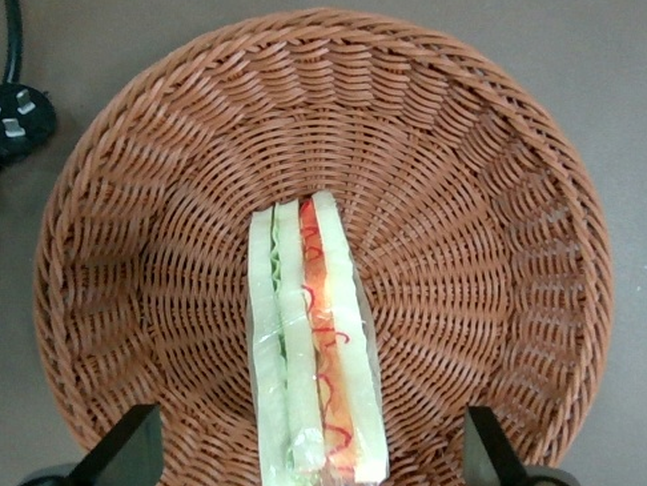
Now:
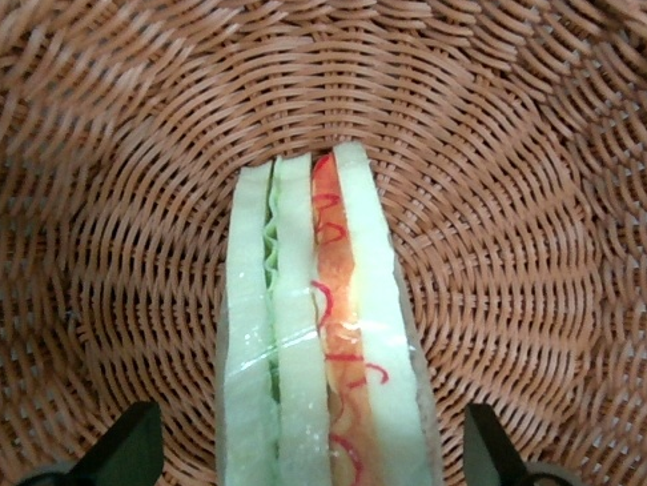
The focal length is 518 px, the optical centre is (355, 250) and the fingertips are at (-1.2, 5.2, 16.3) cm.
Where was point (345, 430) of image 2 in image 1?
[324, 370]
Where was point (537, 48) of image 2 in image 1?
[445, 116]
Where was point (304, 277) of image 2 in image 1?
[297, 283]
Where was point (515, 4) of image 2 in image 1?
[424, 91]
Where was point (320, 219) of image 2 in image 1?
[306, 244]
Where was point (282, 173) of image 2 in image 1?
[280, 215]
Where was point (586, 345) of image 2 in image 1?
[504, 316]
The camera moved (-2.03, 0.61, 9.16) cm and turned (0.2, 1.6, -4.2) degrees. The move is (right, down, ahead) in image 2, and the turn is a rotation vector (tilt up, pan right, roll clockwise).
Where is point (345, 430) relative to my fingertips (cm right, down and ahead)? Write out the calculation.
Same point in image 1: (324, 370)
Lens distortion: small
Corrected for the turn = (324, 370) rotated by (-0.2, -1.6, 4.2) degrees = (301, 369)
Parallax in y = 369 - 430 = -61 px
Pixels from centre = 369 - 250 = 119 px
Depth = (focal length * move down - pixels from centre * move ahead) / parallax = (518 * 0.61 - 119 * 9.16) / (-61) = (315.98 - 1090.04) / (-61) = -774.06 / (-61) = 12.7 cm
Right of the camera = (x - centre x) * depth / focal length = (345 - 355) * 12.7 / 518 = -0.2 cm
Down from the camera = (y - centre y) * depth / focal length = (430 - 250) * 12.7 / 518 = 4.4 cm
From the fingertips = (right, down, depth) - fingertips = (-0.2, 4.4, 12.7) - (-1.2, 5.2, 16.3) = (1.0, -0.8, -3.6) cm
Between the fingers? maybe
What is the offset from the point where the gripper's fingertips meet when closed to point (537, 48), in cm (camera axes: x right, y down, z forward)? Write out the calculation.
Same point in image 1: (445, 116)
Lens distortion: small
Corrected for the turn = (445, 116) rotated by (-0.2, -1.6, 4.2) degrees = (440, 125)
Parallax in x = 440 - 537 = -97 px
Pixels from centre = 440 - 355 = 85 px
Depth = (focal length * move right - pixels from centre * move ahead) / parallax = (518 * (-2.03) - 85 * 9.16) / (-97) = (-1051.54 - 778.6) / (-97) = -1830.14 / (-97) = 18.9 cm
Right of the camera = (x - centre x) * depth / focal length = (537 - 355) * 18.9 / 518 = 6.6 cm
Down from the camera = (y - centre y) * depth / focal length = (48 - 250) * 18.9 / 518 = -7.4 cm
From the fingertips = (right, down, depth) - fingertips = (6.6, -7.4, 18.9) - (-1.2, 5.2, 16.3) = (7.8, -12.6, 2.6) cm
Between the fingers? no
